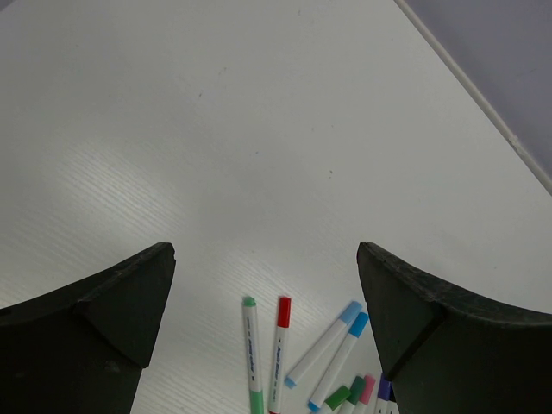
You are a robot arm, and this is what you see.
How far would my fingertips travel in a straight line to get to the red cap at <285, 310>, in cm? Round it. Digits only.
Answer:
23
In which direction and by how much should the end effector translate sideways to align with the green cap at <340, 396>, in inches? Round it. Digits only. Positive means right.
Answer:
3
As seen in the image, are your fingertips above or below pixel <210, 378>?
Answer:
above
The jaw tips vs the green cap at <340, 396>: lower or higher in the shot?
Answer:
higher
